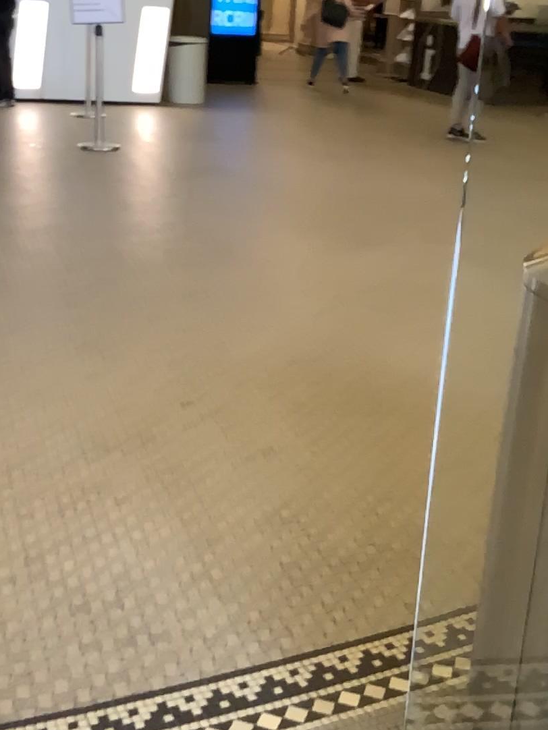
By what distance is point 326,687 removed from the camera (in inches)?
93.1

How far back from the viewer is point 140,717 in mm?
2221

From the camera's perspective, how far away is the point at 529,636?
2.15m

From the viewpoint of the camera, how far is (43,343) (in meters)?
4.28

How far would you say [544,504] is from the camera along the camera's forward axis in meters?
1.90

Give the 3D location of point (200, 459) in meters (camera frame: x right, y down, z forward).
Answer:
(-0.23, 0.30, 3.39)

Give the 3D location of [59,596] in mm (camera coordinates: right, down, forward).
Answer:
(-519, 557, 2619)

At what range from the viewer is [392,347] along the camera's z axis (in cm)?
447

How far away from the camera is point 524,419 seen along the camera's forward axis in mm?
1982

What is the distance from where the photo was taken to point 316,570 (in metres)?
2.81

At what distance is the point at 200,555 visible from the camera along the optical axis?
2841mm

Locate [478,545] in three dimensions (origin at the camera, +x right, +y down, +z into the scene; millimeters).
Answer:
(541, 476, 2903)
